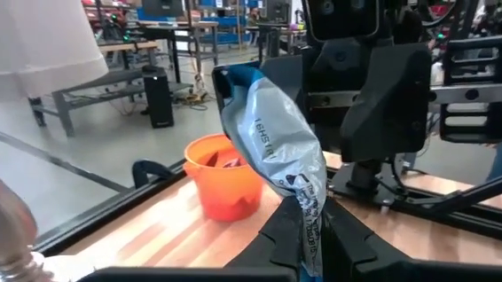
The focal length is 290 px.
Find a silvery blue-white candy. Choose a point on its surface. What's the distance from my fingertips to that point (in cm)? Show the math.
Where the fingertips would meet: at (307, 212), depth ≈ 11.0 cm
Silvery blue-white candy: at (272, 141), depth ≈ 10.6 cm
Forward = object depth - fingertip depth = 10.6 - 11.0 = -0.4 cm
Right of the fingertips ≈ -1.3 cm
Down from the fingertips ≈ -2.7 cm
Total distance = sqrt(forward^2 + right^2 + down^2) = sqrt((-0.4)^2 + (-1.3)^2 + (-2.7)^2) = 3.0 cm
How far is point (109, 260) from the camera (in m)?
0.423
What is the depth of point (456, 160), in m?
2.719
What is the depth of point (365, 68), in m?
0.176
